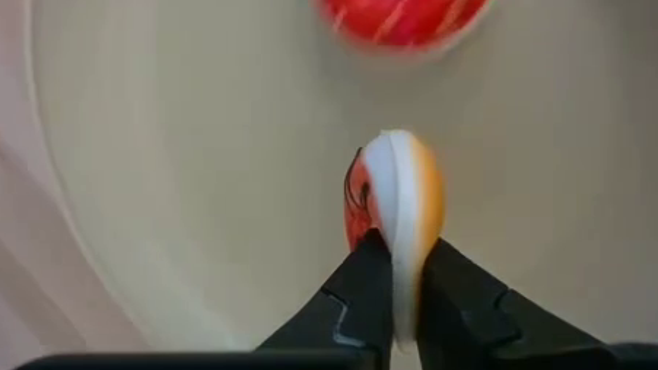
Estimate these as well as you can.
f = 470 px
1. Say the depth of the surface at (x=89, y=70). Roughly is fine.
About 18 centimetres
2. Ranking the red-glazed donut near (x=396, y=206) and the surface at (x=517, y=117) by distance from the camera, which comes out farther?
The surface at (x=517, y=117)
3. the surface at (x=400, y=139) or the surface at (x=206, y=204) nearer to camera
The surface at (x=400, y=139)
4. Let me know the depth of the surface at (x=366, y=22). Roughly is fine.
About 10 centimetres
